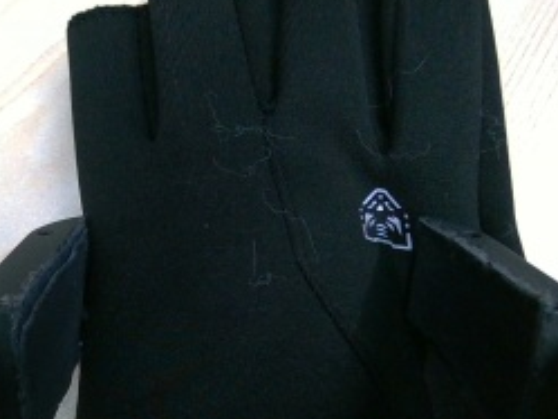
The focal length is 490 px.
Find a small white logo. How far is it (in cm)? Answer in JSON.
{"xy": [384, 218], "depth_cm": 9.7}
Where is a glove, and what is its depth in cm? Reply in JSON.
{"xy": [290, 101], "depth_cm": 10.1}
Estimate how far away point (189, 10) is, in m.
0.10
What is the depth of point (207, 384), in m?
0.09
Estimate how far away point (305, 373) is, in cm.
8.9
